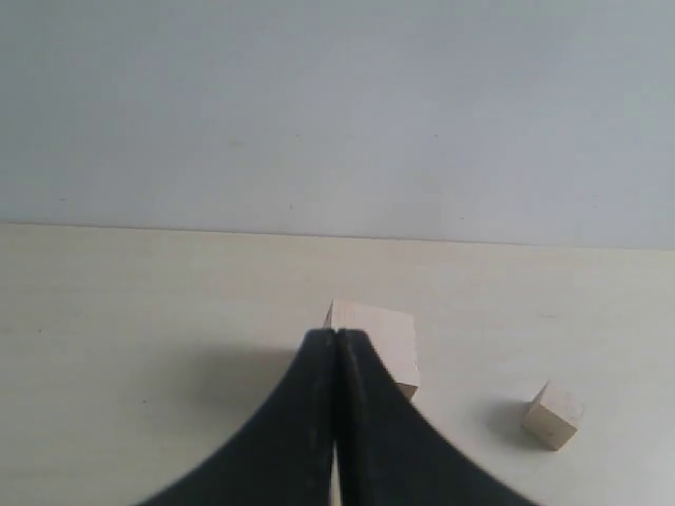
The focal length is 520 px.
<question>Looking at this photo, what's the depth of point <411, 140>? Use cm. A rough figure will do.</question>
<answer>61</answer>
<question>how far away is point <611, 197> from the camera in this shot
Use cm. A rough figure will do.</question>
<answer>76</answer>
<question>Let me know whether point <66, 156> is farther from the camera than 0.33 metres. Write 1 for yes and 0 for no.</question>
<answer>1</answer>
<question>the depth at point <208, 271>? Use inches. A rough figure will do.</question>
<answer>23</answer>
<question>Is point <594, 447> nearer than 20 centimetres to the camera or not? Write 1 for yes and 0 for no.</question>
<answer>0</answer>
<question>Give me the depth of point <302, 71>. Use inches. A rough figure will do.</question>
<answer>21</answer>
